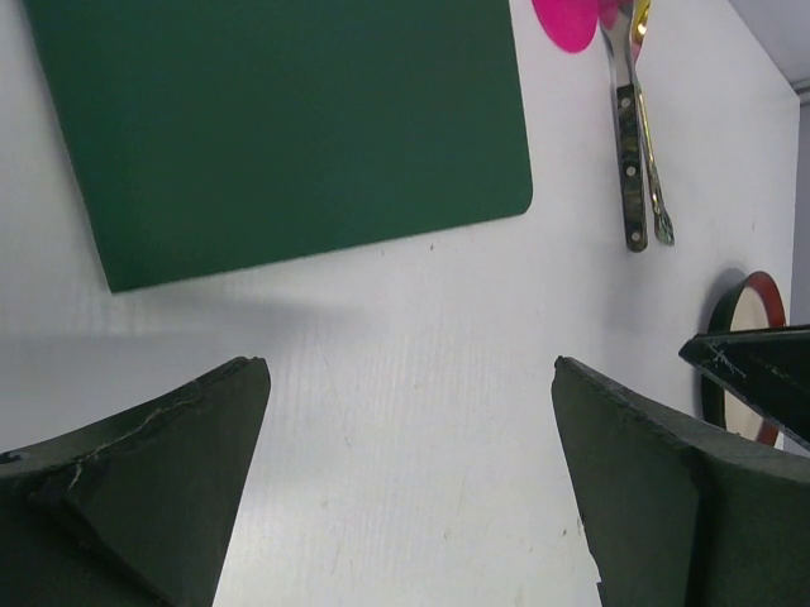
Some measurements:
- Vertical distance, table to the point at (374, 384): 0.000 m
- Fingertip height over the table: 0.062 m
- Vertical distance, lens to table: 0.177 m
